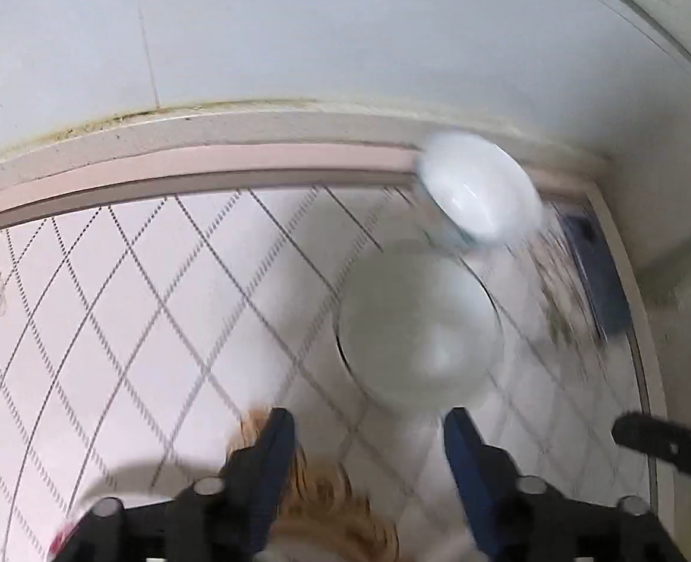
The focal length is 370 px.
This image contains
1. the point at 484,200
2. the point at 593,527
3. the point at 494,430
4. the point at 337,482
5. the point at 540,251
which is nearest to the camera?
the point at 593,527

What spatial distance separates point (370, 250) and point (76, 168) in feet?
1.046

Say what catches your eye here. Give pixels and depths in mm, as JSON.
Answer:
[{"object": "table", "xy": [85, 285], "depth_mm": 253}]

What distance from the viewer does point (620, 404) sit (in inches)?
11.98

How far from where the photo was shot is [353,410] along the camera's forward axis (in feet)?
0.845

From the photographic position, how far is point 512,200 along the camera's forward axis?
0.300m

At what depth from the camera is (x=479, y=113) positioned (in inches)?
13.75

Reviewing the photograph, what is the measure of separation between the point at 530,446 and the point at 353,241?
0.243 m

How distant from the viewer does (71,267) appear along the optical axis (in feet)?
0.838

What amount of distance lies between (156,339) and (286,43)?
256 millimetres

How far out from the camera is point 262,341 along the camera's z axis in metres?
0.266

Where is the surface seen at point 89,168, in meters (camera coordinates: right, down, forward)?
(-0.263, -0.123, 0.294)

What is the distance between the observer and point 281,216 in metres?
0.312

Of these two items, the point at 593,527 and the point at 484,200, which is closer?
the point at 593,527

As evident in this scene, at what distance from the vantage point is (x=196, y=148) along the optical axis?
12.66 inches

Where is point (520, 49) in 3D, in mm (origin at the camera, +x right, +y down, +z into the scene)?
(155, -222, 260)

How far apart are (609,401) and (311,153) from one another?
0.408 m

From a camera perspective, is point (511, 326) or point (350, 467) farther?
point (511, 326)
